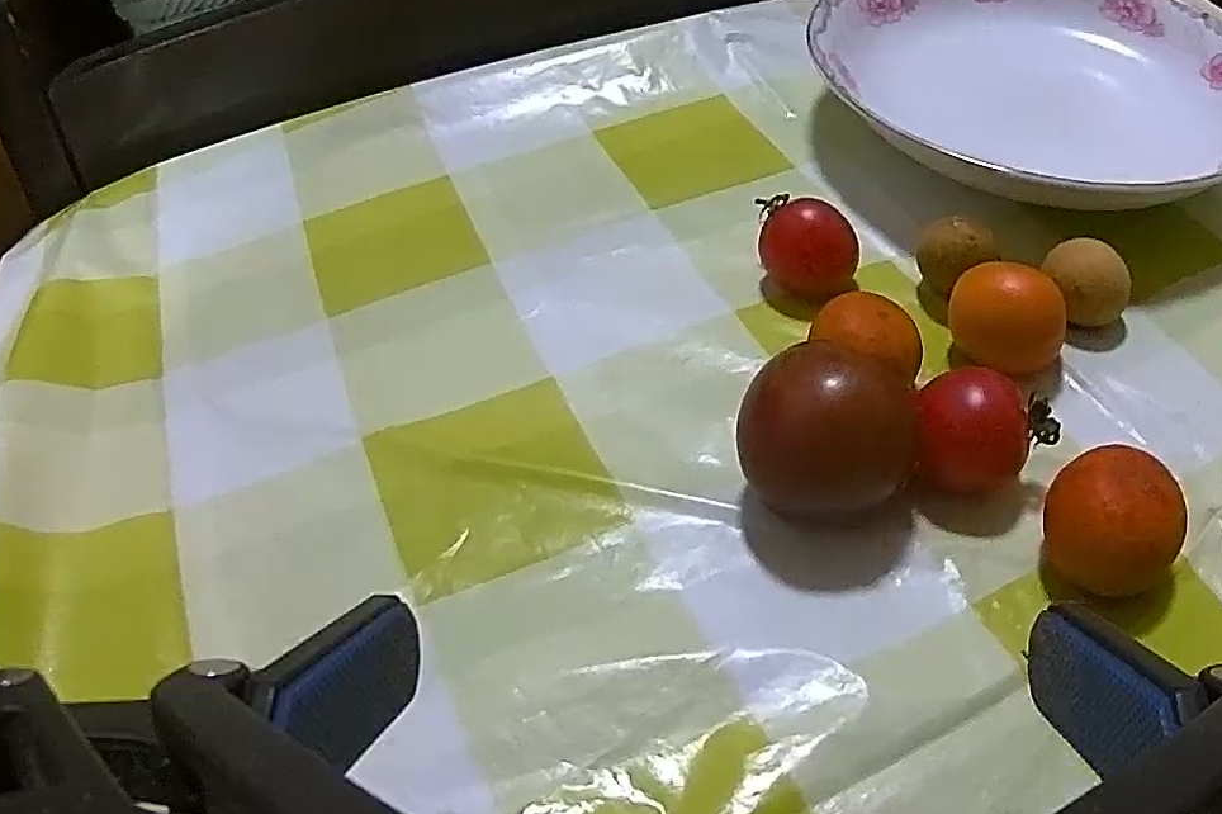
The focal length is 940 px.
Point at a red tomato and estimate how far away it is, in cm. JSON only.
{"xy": [972, 431], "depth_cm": 21.3}
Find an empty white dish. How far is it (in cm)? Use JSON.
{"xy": [1048, 80], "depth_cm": 35.1}
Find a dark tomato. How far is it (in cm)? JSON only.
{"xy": [827, 431], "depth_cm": 20.0}
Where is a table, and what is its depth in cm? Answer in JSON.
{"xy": [236, 334], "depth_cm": 26.6}
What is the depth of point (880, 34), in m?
0.357
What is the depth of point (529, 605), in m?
0.204
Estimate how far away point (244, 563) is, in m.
0.207
